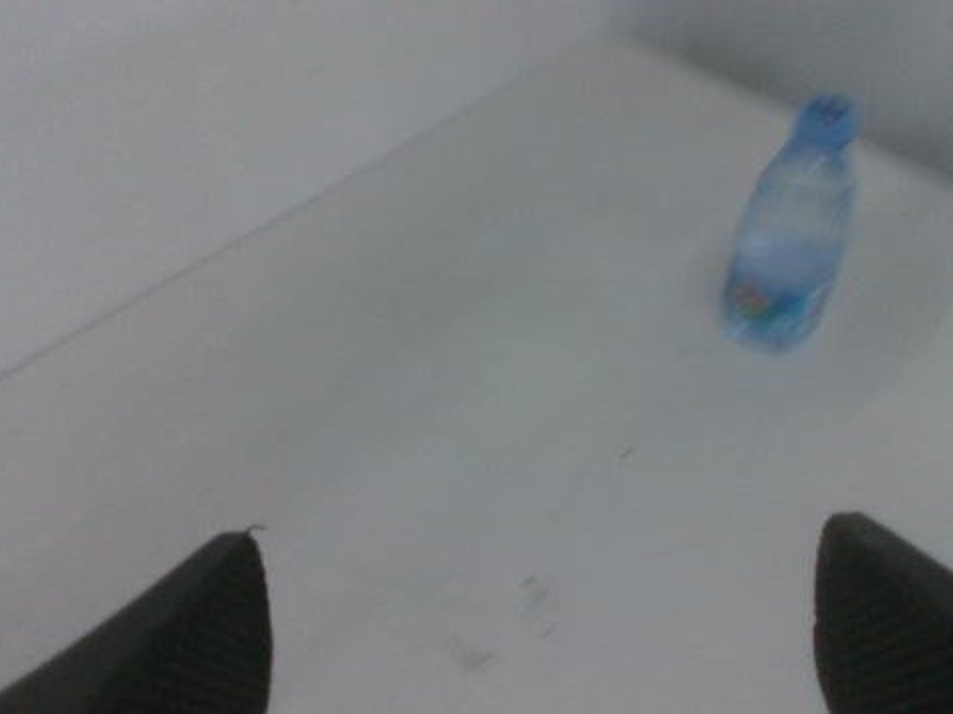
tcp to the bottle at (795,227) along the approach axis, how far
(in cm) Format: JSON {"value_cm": 40.4}
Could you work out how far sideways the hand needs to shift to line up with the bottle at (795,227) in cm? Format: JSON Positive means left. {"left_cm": -15.6}
